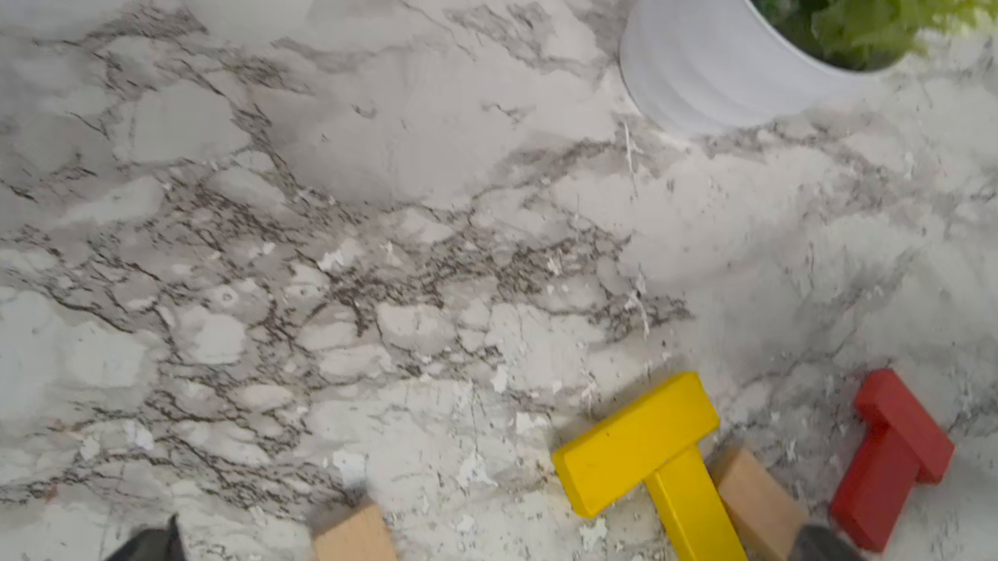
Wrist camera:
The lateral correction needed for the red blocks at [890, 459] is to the right.
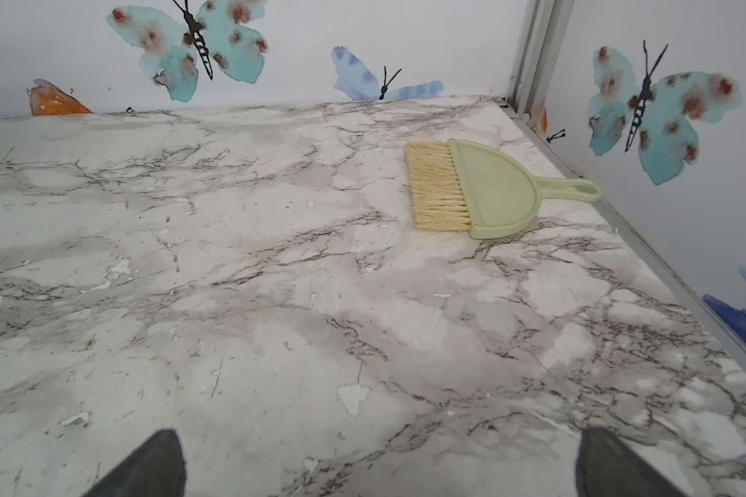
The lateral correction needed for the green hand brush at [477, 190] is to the right.
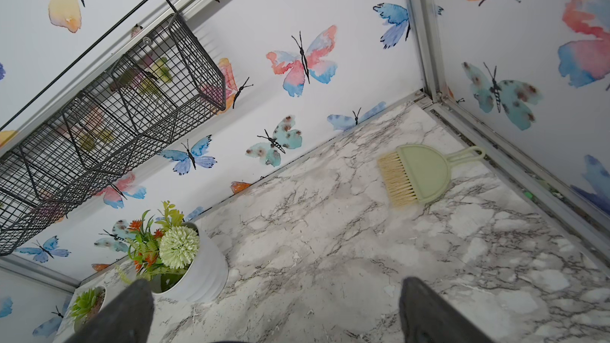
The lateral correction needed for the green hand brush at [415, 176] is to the right.
